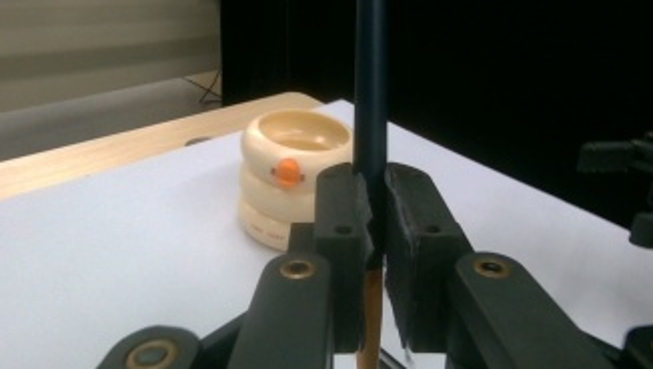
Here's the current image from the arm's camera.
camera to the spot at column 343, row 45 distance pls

Depth: 136.0 cm.

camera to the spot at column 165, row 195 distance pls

Depth: 42.1 cm.

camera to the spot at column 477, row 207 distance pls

Depth: 49.1 cm.

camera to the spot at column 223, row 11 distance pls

Depth: 137.2 cm.

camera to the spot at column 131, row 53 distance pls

Depth: 157.5 cm.

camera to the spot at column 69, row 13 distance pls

Depth: 136.1 cm.

